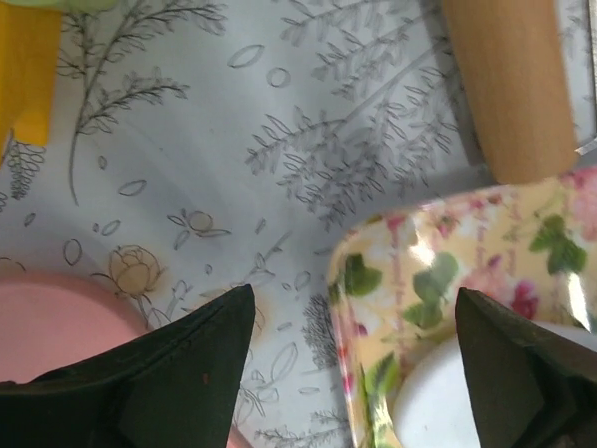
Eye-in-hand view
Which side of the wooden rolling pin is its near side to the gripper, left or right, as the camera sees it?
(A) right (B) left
(B) left
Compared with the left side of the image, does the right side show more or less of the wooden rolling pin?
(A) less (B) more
(B) more
